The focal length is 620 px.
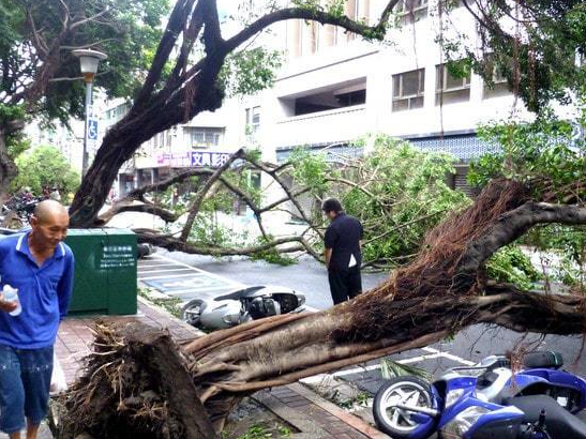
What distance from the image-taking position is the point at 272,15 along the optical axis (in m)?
8.12

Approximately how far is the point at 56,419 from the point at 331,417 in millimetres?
2005

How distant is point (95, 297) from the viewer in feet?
27.4

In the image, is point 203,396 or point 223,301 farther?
point 223,301

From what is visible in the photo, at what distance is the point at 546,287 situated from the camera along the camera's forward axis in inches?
210

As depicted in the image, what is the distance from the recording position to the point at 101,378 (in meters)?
4.22

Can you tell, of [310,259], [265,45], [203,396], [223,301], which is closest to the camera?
[203,396]

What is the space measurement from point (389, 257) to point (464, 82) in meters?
14.3

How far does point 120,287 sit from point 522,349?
17.8 feet

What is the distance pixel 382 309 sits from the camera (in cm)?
481

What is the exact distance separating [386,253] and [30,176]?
4679cm

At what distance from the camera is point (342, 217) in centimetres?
728

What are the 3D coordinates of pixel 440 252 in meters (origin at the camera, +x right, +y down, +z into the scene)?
(1.21, 0.27, 4.99)

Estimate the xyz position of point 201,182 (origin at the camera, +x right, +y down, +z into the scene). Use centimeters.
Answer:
(-168, -68, 1168)

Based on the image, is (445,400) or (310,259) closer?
(445,400)

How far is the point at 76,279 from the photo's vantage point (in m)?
8.17

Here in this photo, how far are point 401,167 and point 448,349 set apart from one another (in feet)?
12.4

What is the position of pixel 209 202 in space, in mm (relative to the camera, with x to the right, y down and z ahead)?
(-1613, -321, 12213)

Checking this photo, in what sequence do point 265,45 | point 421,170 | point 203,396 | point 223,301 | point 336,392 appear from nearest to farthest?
1. point 203,396
2. point 336,392
3. point 223,301
4. point 421,170
5. point 265,45

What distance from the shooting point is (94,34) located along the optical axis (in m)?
19.1

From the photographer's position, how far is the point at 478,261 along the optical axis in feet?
16.1

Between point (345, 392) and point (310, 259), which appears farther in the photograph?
point (310, 259)

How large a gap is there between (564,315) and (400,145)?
6.54 meters
